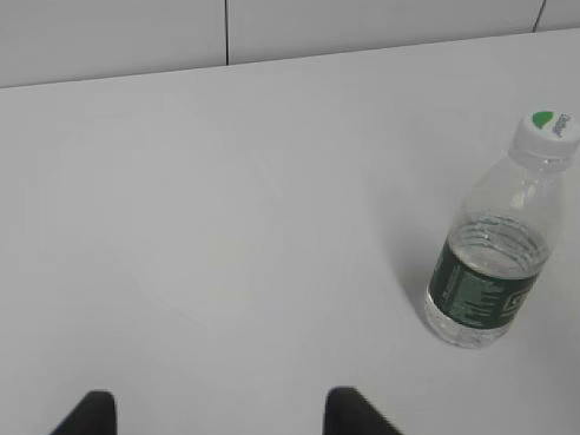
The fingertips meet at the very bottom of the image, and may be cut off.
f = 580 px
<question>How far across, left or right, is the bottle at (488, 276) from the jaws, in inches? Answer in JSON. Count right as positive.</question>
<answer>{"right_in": 6.5}</answer>
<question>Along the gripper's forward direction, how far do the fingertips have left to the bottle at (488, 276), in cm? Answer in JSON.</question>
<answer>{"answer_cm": 23.1}</answer>
